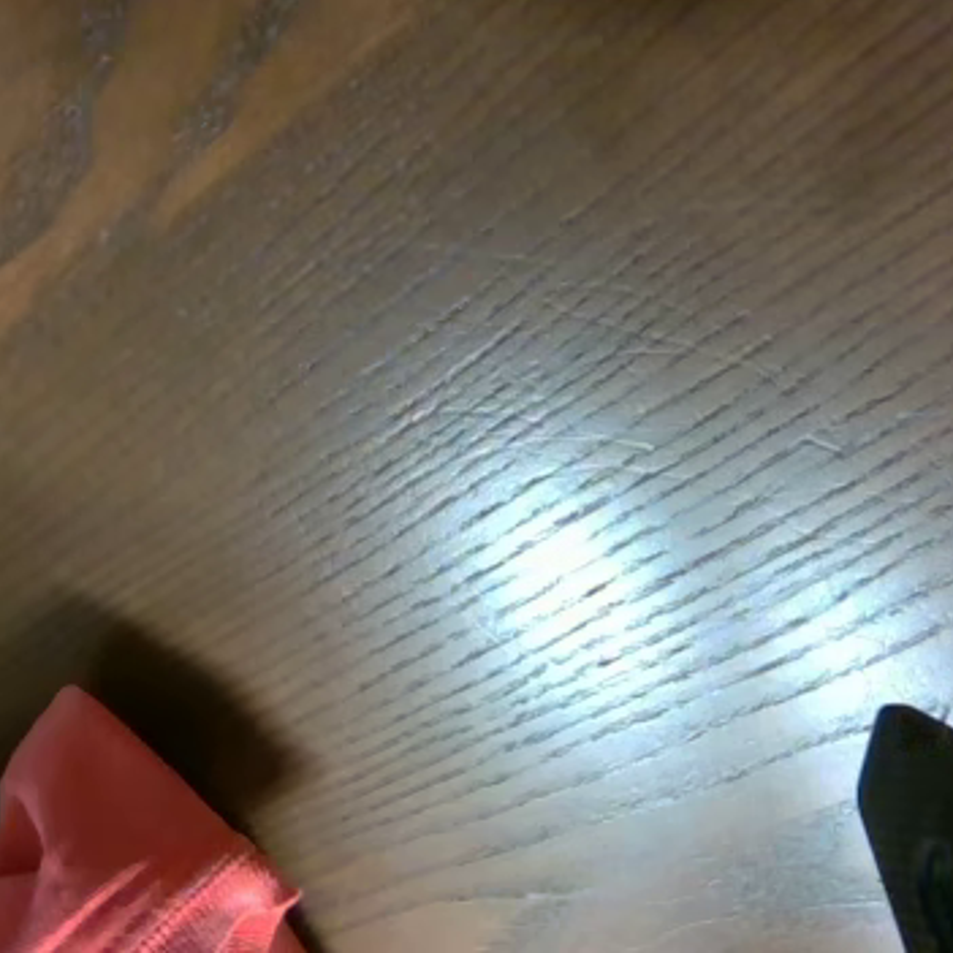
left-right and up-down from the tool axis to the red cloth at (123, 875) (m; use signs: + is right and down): [-0.06, 0.08]
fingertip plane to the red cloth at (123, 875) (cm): 6
